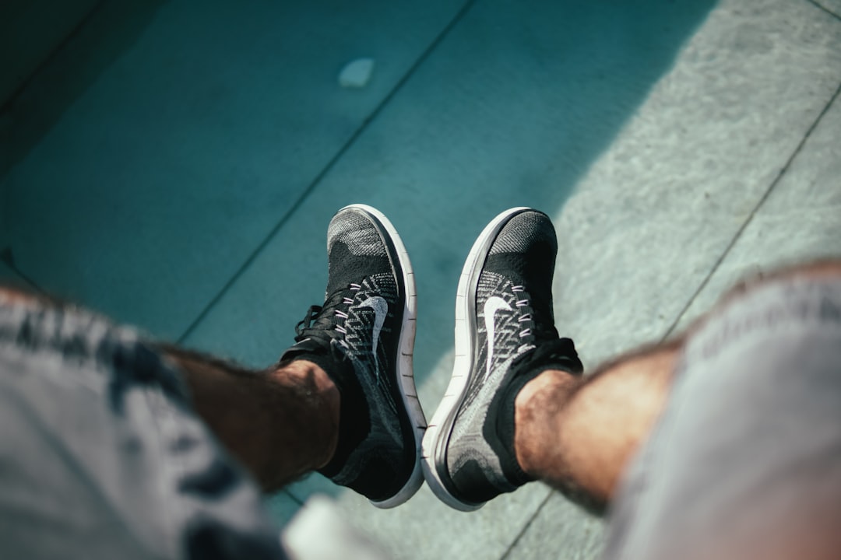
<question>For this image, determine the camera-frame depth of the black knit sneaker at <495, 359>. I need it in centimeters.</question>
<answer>69 cm</answer>
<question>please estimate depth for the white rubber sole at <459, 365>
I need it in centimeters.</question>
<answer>72 cm</answer>
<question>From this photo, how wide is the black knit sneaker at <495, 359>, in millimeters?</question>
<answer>115 mm</answer>
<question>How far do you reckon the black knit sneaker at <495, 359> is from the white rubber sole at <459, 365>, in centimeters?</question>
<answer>5 cm</answer>
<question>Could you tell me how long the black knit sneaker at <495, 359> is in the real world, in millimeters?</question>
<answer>283 mm</answer>
